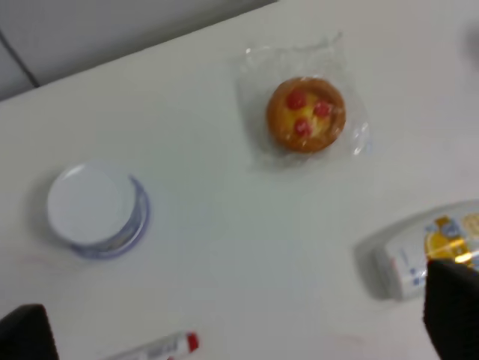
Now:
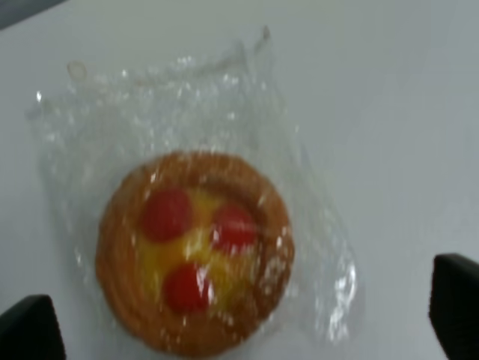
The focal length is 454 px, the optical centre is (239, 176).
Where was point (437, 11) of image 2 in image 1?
[435, 40]
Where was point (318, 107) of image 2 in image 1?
[376, 77]
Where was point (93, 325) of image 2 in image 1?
[278, 151]
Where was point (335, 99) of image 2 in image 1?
[384, 74]
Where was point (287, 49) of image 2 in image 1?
[364, 51]
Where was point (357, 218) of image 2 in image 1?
[389, 124]
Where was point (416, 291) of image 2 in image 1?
[411, 155]
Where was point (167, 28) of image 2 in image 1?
[310, 37]
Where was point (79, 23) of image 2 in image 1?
[273, 32]
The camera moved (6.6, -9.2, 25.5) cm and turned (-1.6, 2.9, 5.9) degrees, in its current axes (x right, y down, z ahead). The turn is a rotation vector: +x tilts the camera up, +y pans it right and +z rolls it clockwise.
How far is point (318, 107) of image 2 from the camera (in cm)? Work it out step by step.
In image 1: (376, 77)
Lens distortion: small
With the camera's turn undone = (376, 77) rotated by (1.6, -2.9, -5.9) degrees = (341, 53)
Parallax in y = 53 - 107 = -54 px
Pixels from centre = 53 - 176 = -123 px
Depth = (focal length * move down - pixels from centre * move ahead) / parallax = (454 * (-9.2) - (-123) * 25.5) / (-54) = (-4176.8 - (-3136.5)) / (-54) = -1040.3 / (-54) = 19.3 cm
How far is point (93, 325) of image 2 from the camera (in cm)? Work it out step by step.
In image 1: (278, 151)
Lens distortion: small
With the camera's turn undone = (278, 151) rotated by (1.6, -2.9, -5.9) degrees = (252, 136)
Parallax in y = 136 - 325 = -189 px
Pixels from centre = 136 - 176 = -40 px
Depth = (focal length * move down - pixels from centre * move ahead) / parallax = (454 * (-9.2) - (-40) * 25.5) / (-189) = (-4176.8 - (-1020)) / (-189) = -3156.8 / (-189) = 16.7 cm
